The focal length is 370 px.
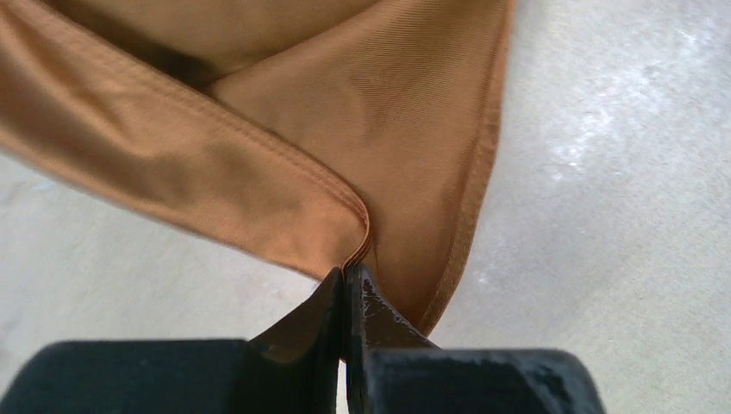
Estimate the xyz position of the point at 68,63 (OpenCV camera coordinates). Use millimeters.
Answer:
(-104, -51, 126)

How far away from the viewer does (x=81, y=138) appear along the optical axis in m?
0.133

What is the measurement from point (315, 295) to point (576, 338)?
119mm

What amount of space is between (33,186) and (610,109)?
0.809 feet

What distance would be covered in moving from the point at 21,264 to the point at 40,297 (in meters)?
0.020

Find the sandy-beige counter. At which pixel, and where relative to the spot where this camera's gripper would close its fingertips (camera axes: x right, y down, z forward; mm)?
[621,172], offset (99, -39, -14)

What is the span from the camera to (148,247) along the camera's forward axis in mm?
173

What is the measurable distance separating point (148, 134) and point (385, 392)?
141 mm

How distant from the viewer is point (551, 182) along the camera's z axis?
138 mm

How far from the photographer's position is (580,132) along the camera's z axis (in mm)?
131

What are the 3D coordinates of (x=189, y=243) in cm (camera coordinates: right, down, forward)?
(-8.4, 1.5, 17.0)

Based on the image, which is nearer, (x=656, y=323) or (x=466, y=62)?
(x=466, y=62)

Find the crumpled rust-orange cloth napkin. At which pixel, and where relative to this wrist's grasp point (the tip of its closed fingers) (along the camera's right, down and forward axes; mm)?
(284, 128), offset (-25, -56, -6)

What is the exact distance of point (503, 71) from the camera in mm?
127

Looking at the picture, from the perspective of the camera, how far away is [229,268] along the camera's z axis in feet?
0.561

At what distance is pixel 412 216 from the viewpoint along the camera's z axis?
0.483 ft

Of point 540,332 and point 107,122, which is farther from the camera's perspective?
point 540,332

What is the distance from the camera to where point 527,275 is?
0.152 m
